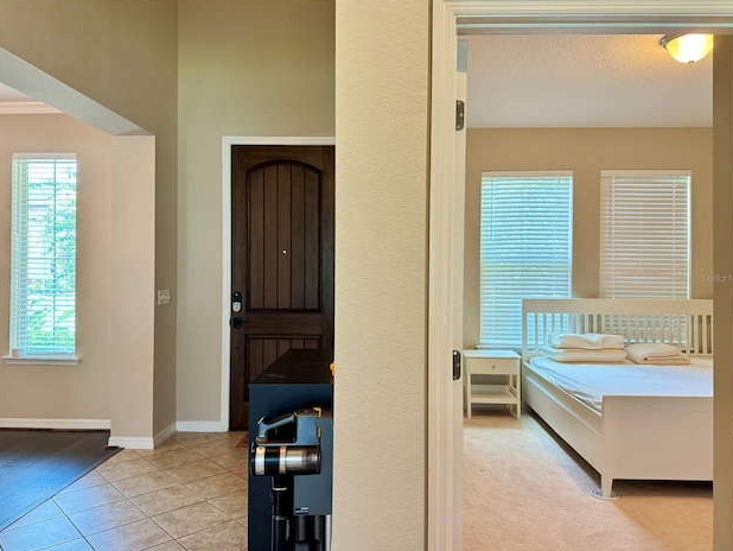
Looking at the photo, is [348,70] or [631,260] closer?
[348,70]

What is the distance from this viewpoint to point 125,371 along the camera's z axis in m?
3.29

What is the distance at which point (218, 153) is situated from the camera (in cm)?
367

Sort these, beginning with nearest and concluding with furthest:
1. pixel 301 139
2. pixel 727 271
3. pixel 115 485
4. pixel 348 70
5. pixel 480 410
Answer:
pixel 348 70 → pixel 727 271 → pixel 115 485 → pixel 301 139 → pixel 480 410

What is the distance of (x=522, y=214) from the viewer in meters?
4.64

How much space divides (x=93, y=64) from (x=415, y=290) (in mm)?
2594

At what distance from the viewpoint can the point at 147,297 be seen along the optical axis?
3.28m

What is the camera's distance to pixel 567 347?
4.16 m

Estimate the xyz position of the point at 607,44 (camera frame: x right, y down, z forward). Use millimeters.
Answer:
(1588, -1518, 2996)

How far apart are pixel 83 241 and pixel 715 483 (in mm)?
4237

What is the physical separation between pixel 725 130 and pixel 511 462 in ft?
8.13

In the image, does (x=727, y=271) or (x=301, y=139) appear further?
(x=301, y=139)

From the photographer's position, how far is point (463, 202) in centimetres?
126

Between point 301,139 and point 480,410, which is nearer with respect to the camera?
point 301,139

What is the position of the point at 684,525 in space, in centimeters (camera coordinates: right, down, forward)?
(167, 131, 238)

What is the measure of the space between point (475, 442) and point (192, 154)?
127 inches

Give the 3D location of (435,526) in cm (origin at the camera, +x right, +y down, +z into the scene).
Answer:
(18, 65, 117)

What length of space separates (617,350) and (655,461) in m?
1.59

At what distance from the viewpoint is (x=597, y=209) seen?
15.1 feet

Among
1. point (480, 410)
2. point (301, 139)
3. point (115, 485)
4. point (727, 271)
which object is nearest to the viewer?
point (727, 271)

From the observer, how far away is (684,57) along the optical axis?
2687 millimetres

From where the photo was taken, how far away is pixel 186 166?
3.67 meters

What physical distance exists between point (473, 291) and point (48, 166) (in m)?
3.99
